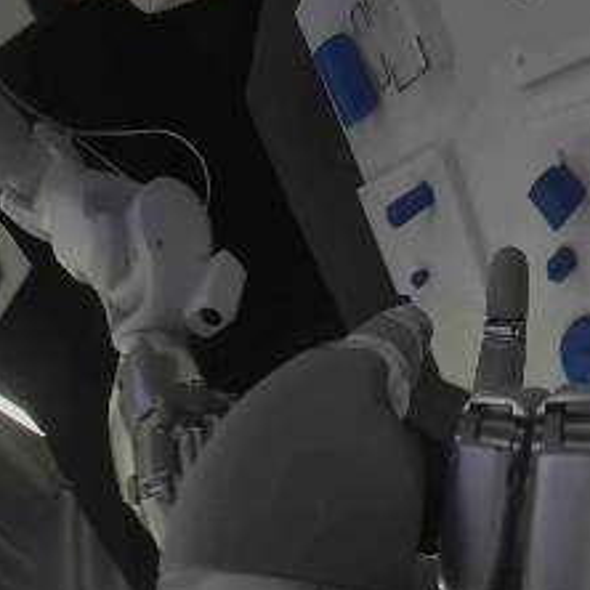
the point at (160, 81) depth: 1.16 m
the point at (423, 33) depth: 0.19 m
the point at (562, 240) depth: 0.17 m
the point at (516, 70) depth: 0.15 m
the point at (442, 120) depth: 0.23 m
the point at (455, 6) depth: 0.18 m
